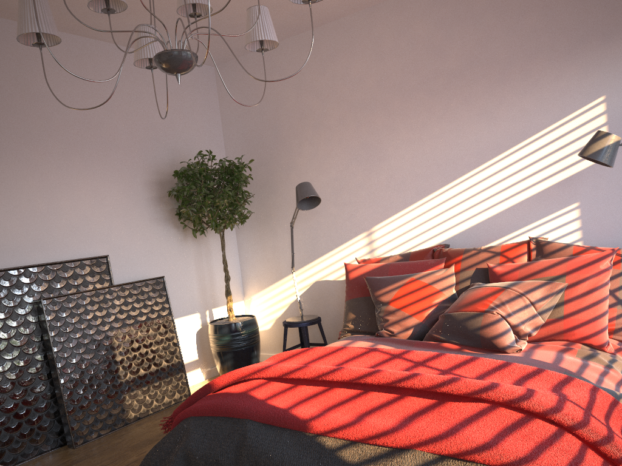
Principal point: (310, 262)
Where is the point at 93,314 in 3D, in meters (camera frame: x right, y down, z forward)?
(-1.55, 0.37, 3.85)

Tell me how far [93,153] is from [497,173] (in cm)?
300

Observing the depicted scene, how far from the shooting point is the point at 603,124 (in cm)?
338

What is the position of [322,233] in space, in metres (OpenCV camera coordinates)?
(0.10, -0.25, 4.72)

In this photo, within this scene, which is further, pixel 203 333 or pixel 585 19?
pixel 203 333

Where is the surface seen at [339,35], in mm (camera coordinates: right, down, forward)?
(230, -1850, 4378)

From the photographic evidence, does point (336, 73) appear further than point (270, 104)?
No

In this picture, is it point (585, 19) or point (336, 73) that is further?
point (336, 73)

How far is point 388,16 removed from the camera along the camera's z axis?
13.5ft

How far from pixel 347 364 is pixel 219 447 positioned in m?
0.71

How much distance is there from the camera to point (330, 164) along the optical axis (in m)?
4.58

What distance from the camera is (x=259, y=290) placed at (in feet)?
17.2

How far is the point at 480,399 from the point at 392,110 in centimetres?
275

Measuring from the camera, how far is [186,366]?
4731 mm

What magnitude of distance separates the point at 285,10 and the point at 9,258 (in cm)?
265

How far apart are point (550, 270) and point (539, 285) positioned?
198 mm

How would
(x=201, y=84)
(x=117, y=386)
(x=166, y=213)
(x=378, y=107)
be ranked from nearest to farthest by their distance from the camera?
1. (x=117, y=386)
2. (x=378, y=107)
3. (x=166, y=213)
4. (x=201, y=84)

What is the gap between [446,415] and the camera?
6.50 ft

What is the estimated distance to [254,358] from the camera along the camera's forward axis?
461 cm

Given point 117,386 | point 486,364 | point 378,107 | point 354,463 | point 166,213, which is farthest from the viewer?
point 166,213

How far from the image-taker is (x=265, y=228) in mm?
5089

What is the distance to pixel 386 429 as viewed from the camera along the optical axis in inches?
78.2

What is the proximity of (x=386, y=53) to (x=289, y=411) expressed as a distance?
3.01 meters
